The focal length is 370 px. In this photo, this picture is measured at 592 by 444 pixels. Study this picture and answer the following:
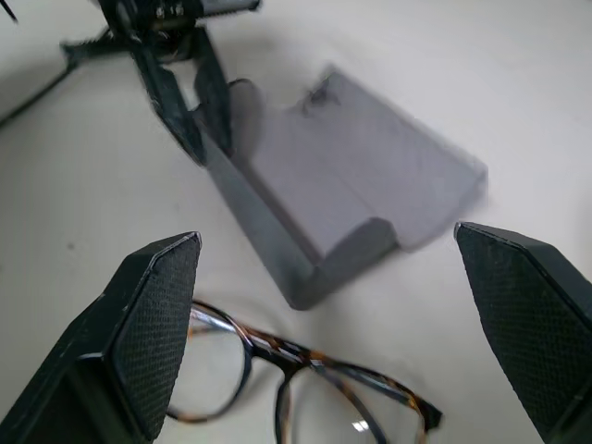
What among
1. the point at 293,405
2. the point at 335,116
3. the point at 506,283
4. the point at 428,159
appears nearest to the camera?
the point at 506,283

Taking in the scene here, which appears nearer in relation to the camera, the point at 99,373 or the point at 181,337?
the point at 99,373

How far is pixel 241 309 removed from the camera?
17.1cm

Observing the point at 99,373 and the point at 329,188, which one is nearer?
the point at 99,373

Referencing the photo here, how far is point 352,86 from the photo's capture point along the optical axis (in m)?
0.230

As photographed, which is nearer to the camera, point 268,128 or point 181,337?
point 181,337

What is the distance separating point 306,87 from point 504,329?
24.8 centimetres

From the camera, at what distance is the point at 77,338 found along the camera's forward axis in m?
0.058

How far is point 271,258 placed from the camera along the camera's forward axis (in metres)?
0.171

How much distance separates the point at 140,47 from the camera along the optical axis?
0.191 meters

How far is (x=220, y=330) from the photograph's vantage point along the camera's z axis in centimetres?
16.4

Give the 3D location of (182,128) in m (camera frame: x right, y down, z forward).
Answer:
(-0.059, -0.051, 0.200)

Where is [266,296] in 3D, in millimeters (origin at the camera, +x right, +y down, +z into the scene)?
(-12, 36, 175)

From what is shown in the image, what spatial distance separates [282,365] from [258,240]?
0.060 meters

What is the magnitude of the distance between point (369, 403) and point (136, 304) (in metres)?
0.112

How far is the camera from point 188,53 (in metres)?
0.221

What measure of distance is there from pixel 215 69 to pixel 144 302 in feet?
0.607

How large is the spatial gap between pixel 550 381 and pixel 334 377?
3.74 inches

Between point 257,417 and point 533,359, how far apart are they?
0.106 metres

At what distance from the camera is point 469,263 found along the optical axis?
9.5 centimetres

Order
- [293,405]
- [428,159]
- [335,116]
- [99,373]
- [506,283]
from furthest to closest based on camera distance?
[335,116], [428,159], [293,405], [506,283], [99,373]

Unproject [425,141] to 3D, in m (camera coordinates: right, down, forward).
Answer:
(0.070, -0.041, 0.189)

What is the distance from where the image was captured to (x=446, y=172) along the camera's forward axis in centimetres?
18.3
